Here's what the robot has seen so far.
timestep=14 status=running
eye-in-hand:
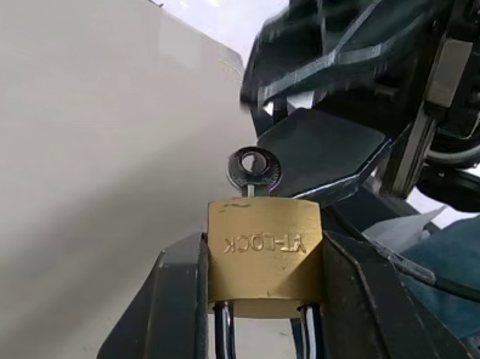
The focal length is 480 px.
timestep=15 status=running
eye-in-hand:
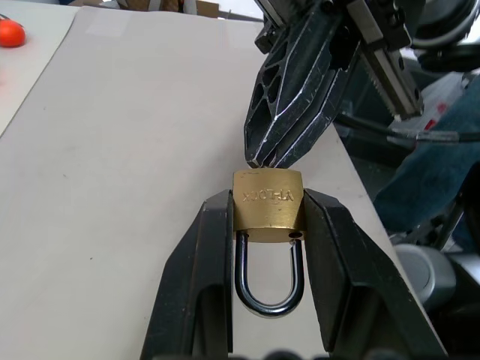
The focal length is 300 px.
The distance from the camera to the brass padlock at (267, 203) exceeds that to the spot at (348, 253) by 27 millimeters.
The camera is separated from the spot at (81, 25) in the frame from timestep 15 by 499 millimeters.
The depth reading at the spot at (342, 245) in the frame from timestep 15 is 67 millimeters.
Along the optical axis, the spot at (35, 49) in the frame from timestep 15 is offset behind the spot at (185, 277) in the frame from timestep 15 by 365 millimeters.
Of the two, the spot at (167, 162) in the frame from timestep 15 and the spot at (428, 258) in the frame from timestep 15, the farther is the spot at (428, 258) in the frame from timestep 15.
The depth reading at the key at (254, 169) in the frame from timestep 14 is 117 millimeters.
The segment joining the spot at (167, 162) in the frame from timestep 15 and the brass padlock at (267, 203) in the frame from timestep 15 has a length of 233 millimeters.
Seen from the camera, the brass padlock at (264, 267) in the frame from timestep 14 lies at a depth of 94 millimeters.
